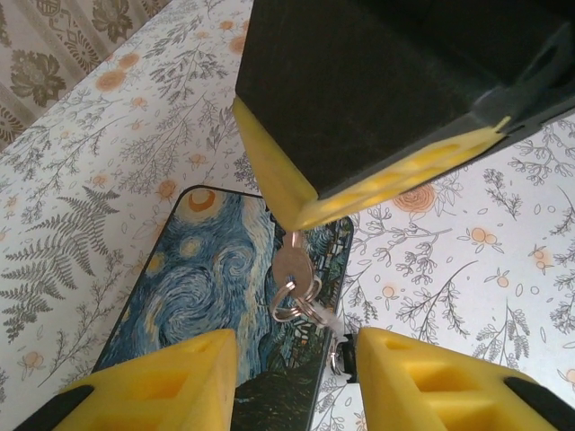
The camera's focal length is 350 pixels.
To reach the silver key at pixel <292, 268>, how far do I go left or right, up or down, forward or back? -> 0.001 m left; 0.010 m up; 0.022 m forward
